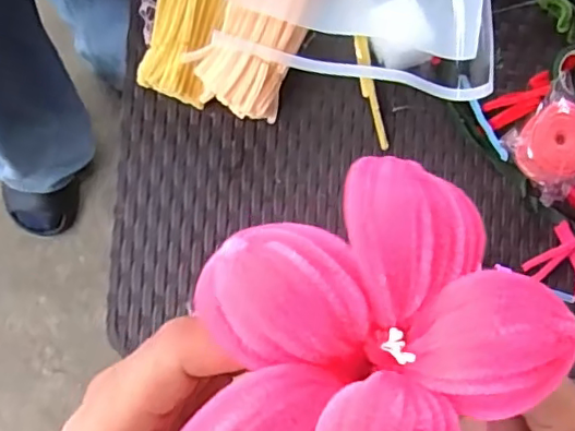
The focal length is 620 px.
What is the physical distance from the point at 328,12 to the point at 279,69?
7.0 cm

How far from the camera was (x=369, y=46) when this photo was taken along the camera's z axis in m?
0.60

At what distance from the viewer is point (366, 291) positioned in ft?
0.55

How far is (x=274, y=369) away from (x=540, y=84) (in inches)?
20.57

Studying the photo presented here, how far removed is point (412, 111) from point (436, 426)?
18.85 inches

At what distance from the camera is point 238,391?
0.16 m

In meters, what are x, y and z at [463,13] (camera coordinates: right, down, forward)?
(0.157, -0.179, 0.538)

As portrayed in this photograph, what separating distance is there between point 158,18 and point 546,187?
0.39 meters

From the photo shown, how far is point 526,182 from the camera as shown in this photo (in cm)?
57.5

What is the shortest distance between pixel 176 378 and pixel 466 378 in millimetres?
81

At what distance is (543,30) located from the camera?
596mm

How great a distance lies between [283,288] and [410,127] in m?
0.46

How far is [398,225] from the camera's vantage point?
16.8 cm

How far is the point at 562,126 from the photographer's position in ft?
1.80

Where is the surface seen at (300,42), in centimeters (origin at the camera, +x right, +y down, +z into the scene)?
(1.6, -16.0, 59.1)

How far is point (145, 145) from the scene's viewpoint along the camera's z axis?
616 millimetres

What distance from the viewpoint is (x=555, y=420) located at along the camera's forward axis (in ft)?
0.63

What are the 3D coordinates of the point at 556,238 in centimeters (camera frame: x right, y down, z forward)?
(26.6, 2.2, 57.2)
